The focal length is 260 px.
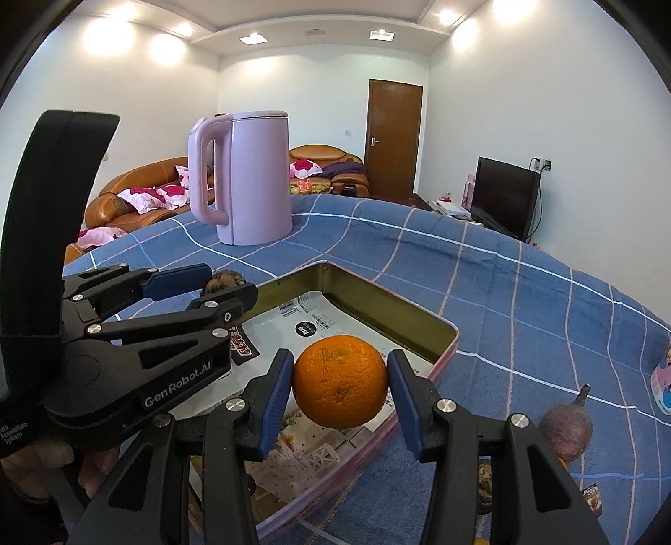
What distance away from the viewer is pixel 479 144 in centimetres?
189.1

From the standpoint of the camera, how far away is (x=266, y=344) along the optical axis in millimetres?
210

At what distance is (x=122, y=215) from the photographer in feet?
5.234

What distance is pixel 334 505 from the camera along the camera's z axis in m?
0.107

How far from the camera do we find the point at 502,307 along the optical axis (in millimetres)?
271

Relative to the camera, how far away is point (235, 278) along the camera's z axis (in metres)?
0.168

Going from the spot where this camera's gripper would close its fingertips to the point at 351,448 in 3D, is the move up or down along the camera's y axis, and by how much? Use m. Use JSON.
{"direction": "down", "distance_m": 0.064}

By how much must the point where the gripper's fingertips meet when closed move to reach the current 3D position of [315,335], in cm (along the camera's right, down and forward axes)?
(-2.2, 0.5, 9.7)

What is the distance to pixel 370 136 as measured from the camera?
3.614 m

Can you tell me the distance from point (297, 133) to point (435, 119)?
7.130 ft

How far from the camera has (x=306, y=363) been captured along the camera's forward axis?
108 millimetres

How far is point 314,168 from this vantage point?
10.373ft

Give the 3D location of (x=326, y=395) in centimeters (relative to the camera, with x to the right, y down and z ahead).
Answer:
(-0.5, 4.3, 9.8)

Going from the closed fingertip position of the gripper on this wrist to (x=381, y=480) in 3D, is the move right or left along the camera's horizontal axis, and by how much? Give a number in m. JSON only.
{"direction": "right", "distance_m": 0.024}

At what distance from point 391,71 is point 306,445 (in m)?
4.669

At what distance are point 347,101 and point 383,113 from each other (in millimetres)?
610

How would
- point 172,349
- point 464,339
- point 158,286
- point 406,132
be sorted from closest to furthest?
point 172,349, point 158,286, point 464,339, point 406,132

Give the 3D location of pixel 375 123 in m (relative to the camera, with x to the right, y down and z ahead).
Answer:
(0.584, -2.644, 3.497)

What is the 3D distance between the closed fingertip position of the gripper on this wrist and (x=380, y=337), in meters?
0.103

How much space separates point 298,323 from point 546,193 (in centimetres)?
166.5

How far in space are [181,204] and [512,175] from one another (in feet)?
8.744

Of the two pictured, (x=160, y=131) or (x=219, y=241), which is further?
(x=160, y=131)

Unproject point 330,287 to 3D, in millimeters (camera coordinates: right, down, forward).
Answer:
(-9, -1, 263)

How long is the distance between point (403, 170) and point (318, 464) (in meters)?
4.436

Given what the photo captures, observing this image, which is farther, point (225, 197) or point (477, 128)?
point (477, 128)

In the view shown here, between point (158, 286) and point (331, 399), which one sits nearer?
point (331, 399)

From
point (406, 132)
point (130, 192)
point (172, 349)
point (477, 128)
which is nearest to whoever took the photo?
point (172, 349)
